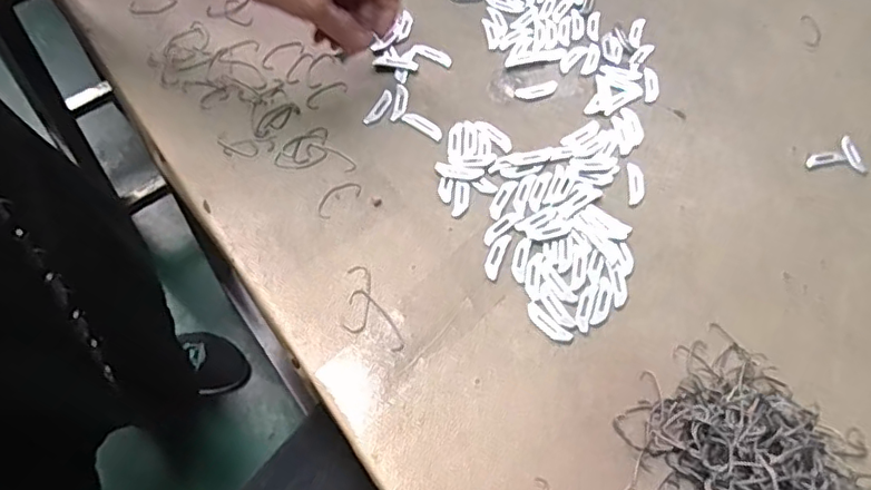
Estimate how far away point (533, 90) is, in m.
0.511
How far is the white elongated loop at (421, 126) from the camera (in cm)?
48.9
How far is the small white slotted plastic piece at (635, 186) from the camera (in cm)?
47.7
